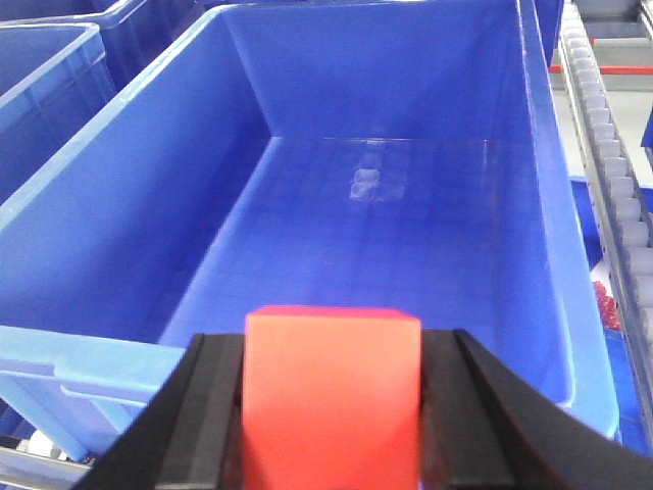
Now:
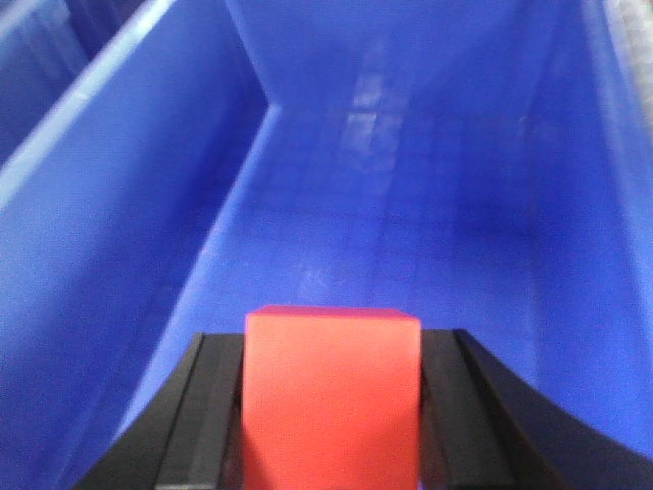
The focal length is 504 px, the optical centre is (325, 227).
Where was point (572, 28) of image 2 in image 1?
[514, 55]
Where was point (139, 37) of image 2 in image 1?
[166, 64]
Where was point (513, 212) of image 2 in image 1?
[478, 211]
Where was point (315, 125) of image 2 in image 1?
[310, 149]
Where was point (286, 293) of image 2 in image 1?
[283, 276]
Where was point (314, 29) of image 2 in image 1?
[309, 67]
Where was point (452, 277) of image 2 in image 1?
[425, 260]
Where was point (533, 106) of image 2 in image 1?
[494, 128]
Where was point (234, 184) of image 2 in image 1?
[239, 195]
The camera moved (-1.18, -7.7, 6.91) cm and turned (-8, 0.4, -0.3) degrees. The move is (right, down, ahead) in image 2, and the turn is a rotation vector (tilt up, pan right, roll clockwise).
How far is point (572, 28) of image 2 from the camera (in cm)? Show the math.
Match in image 1: (514, 55)
Lens distortion: small
Without the rotation = (514, 55) rotated by (8, -0.4, 0.3) degrees = (522, -26)
Shift in y = -26 - 28 = -54 px
Pixels from centre = -26 - 227 = -253 px
Depth = (focal length × move down - pixels from centre × move ahead) / shift = (504 × (-7.7) - (-253) × 6.91) / (-54) = (-3880.8 - (-1748.23)) / (-54) = -2132.57 / (-54) = 39.5 cm
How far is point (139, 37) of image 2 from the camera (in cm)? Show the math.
Match in image 1: (166, 64)
Lens distortion: small
Without the rotation = (166, 64) rotated by (8, -0.4, 0.3) degrees = (154, -19)
Shift in y = -19 - 37 = -56 px
Pixels from centre = -19 - 227 = -246 px
Depth = (focal length × move down - pixels from centre × move ahead) / shift = (504 × (-7.7) - (-246) × 6.91) / (-56) = (-3880.8 - (-1699.86)) / (-56) = -2180.94 / (-56) = 38.9 cm
